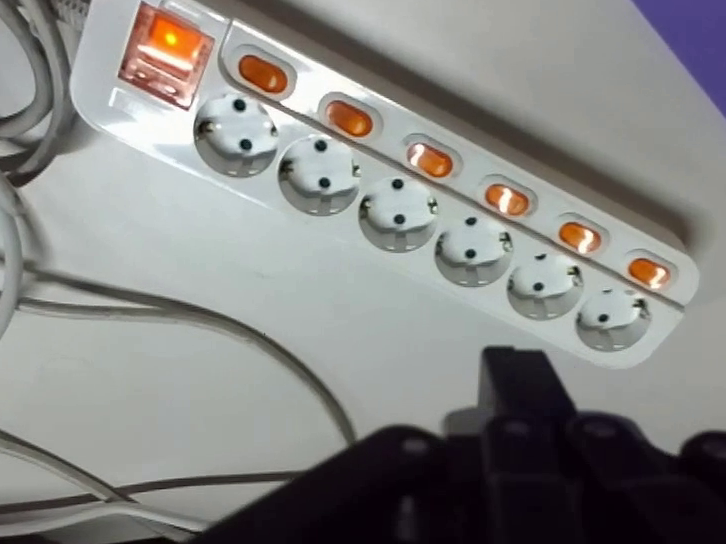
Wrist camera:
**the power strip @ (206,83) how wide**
7.9 cm

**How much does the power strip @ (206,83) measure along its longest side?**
31.5 cm

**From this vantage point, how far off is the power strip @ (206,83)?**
32.2 cm

